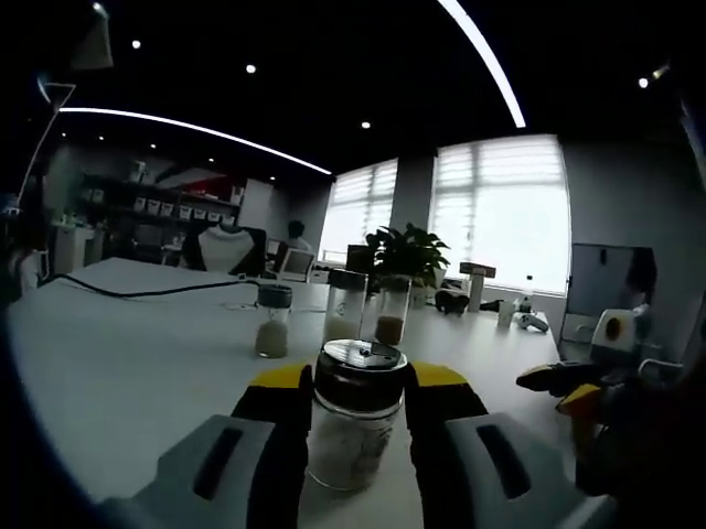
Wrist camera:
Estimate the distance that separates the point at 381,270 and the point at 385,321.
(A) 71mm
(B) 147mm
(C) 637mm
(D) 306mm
C
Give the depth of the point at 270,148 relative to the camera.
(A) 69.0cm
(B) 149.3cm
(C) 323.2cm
C
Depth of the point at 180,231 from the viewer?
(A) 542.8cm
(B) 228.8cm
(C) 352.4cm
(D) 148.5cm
C
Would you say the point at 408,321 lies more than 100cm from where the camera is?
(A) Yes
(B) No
B
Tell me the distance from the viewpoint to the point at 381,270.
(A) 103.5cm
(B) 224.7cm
A
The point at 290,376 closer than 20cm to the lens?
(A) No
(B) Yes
B
